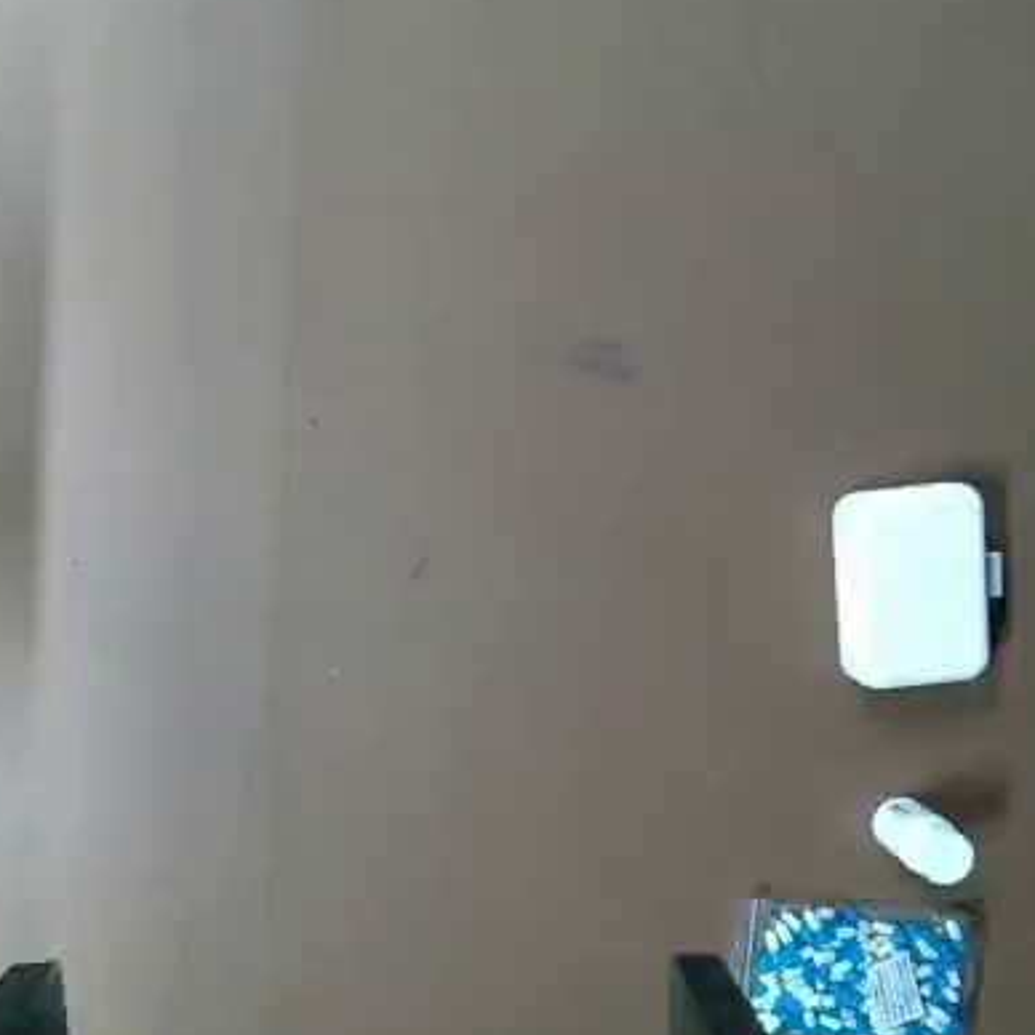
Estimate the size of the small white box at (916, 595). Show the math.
Real size ≈ 10.6 cm
Edge pixels: (909, 488), (923, 685)
Size in pixels = √((923 − 909)² + (685 − 488)²) = 197 px
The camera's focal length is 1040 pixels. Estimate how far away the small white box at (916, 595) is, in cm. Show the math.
Distance from the camera = focal length × real size / size in pixels = 1040 × 10.6 / 197 = 56.0 cm
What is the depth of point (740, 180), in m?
0.556
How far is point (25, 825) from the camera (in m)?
0.593
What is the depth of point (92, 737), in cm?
58.7
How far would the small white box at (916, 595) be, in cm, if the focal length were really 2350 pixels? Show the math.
Distance from the camera = focal length × real size / size in pixels = 2350 × 10.6 / 197 = 126.4 cm
